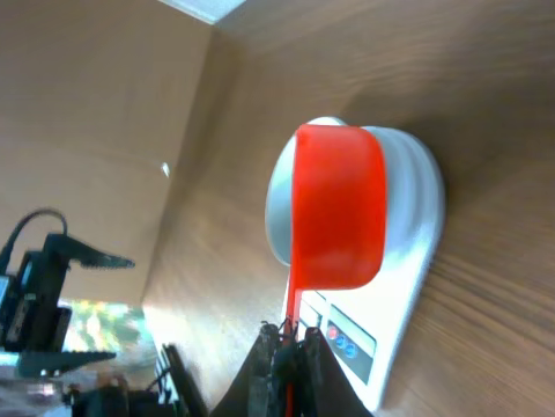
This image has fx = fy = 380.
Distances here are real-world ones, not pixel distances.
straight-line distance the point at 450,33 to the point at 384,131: 0.11 metres
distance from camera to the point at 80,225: 1.01 metres
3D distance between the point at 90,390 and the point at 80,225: 0.58 metres
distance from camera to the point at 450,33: 0.31 metres
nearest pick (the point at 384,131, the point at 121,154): The point at 384,131
